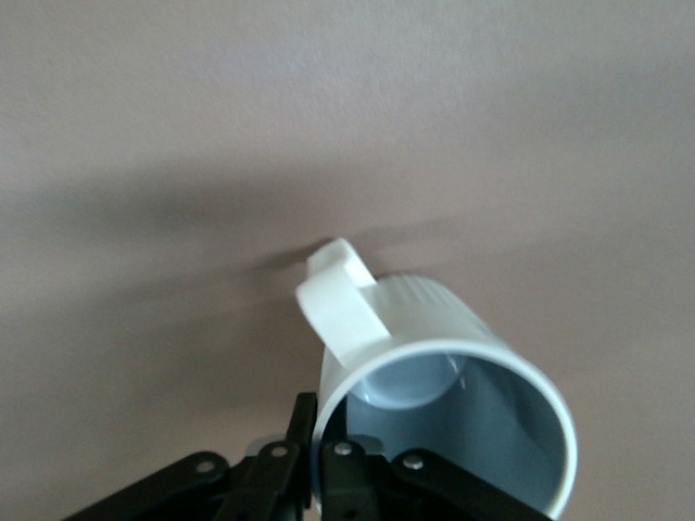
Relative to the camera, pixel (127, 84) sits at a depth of 15.9 cm.
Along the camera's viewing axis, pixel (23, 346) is 18.7 cm out.
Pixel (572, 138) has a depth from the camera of 18.3 cm.
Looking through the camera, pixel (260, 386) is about 20.6 cm away.
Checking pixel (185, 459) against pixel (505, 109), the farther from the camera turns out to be pixel (505, 109).
